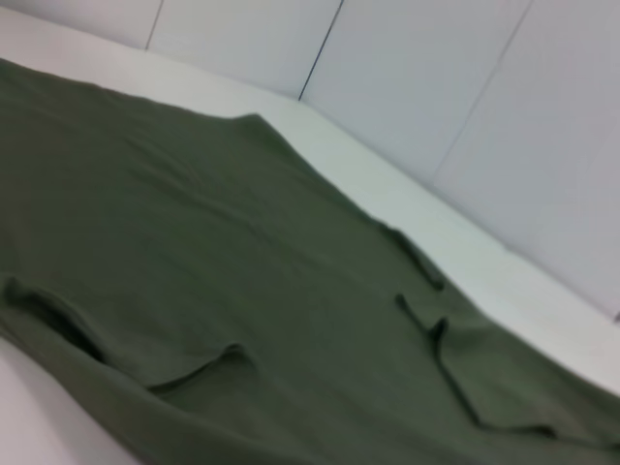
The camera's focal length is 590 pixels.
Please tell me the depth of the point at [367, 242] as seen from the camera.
Looks like 64.8 cm.
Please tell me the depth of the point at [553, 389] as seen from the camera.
Looks like 52.1 cm.
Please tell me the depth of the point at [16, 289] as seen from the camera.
Looks like 31.4 cm.
